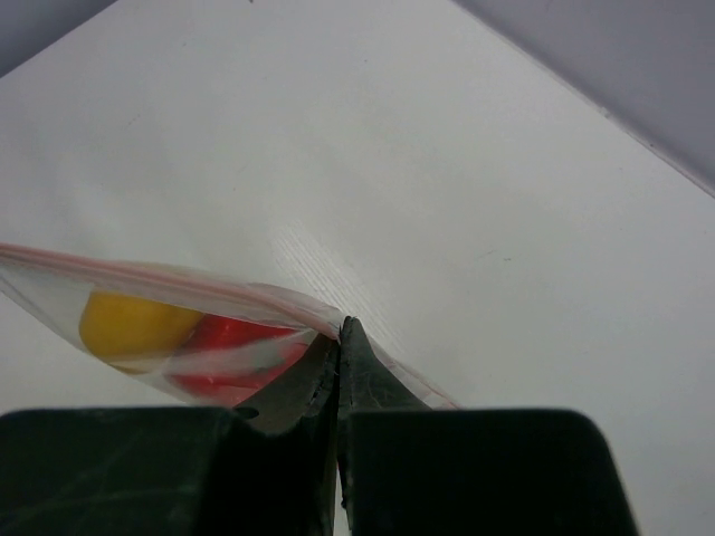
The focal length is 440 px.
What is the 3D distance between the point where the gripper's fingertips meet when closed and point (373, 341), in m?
0.275

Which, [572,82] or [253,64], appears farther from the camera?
[253,64]

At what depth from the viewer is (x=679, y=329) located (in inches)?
15.45

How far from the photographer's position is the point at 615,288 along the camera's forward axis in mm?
410

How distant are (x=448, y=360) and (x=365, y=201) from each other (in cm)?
18.3

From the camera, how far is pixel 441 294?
0.427m

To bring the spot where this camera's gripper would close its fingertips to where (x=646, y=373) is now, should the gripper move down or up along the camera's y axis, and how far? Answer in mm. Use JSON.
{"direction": "down", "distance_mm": 71}

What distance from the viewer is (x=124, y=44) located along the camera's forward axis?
0.581m

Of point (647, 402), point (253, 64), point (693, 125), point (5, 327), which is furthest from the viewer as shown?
point (253, 64)

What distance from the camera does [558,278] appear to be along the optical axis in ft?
1.377

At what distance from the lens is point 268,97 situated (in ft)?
1.726

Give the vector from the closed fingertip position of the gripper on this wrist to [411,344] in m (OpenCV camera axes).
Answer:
(0.054, 0.050, 0.266)

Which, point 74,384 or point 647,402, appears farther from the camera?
point 74,384

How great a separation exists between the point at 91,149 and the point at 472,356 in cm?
50.4

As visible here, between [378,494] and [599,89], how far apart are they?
1.801 feet

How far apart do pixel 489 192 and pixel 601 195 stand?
11.0 centimetres

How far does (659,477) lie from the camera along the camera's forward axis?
0.358 meters

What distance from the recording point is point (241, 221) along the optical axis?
1.564ft

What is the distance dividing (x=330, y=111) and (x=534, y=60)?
24.3 cm

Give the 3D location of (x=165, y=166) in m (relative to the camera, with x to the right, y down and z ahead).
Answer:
(-0.225, -0.121, 0.511)

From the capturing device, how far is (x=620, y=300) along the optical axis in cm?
40.6

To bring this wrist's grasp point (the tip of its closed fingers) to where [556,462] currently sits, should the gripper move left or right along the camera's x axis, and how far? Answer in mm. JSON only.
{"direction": "right", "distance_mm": 19}

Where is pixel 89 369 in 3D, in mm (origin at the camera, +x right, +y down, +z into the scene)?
(-273, 99, 443)

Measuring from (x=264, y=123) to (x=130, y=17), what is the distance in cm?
27.8

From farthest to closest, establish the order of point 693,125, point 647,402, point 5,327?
1. point 5,327
2. point 693,125
3. point 647,402

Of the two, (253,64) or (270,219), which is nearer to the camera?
(270,219)

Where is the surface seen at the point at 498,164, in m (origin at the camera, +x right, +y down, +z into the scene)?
(0.147, -0.112, 0.465)
